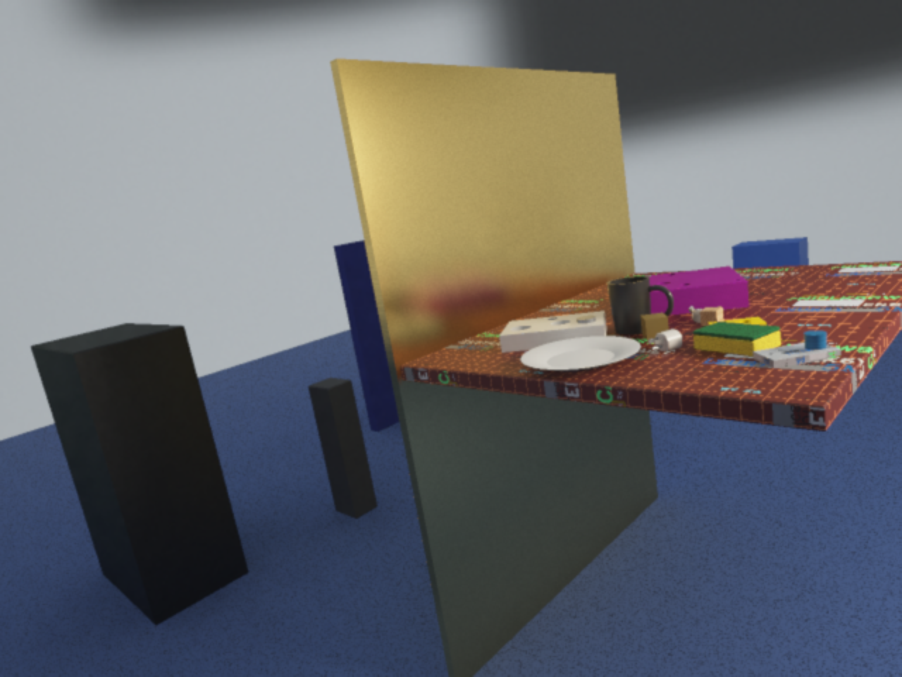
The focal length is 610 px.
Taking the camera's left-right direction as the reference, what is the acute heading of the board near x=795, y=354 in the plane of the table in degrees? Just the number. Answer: 2
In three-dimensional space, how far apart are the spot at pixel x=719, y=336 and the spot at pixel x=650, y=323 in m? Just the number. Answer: 0.146
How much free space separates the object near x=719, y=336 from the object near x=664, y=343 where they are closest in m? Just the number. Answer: 0.017
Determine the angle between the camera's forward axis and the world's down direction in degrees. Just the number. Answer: 78
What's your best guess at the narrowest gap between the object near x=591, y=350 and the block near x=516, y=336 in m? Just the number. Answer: 0.008
